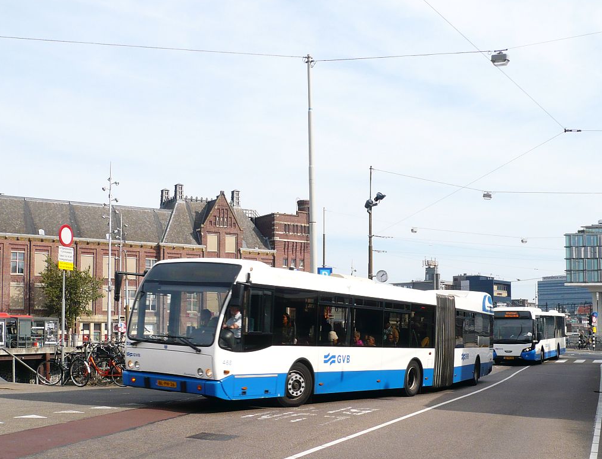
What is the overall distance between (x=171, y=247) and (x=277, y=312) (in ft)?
201

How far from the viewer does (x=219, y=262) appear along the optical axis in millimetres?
12713

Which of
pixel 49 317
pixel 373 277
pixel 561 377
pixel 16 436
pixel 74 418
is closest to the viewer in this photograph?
pixel 16 436

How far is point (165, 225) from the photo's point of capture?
74.7m

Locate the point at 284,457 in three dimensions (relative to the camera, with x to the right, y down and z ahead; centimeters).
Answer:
(-19, 259, 838)

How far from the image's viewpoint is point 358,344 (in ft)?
51.6

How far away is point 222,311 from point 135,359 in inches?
77.4

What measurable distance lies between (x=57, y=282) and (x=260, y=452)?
5734 centimetres

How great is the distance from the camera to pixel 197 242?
75.7 meters

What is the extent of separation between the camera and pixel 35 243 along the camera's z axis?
216 ft

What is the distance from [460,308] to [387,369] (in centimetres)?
525

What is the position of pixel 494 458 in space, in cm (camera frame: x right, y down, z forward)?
(236, 279, 899)

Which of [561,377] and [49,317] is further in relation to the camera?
[49,317]

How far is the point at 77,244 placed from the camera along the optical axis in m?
68.2

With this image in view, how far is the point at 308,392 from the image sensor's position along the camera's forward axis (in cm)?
1397

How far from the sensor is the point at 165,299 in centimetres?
1286

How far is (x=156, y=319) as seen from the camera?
1273 centimetres

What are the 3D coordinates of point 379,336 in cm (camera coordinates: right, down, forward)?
(177, 241, 1659)

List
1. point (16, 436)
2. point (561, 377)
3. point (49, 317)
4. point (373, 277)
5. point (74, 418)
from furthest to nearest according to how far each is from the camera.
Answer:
point (49, 317) → point (373, 277) → point (561, 377) → point (74, 418) → point (16, 436)

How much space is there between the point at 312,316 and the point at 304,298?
0.45 meters

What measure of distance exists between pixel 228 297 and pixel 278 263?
6730 centimetres

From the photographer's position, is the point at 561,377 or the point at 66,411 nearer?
the point at 66,411

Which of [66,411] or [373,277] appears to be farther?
[373,277]
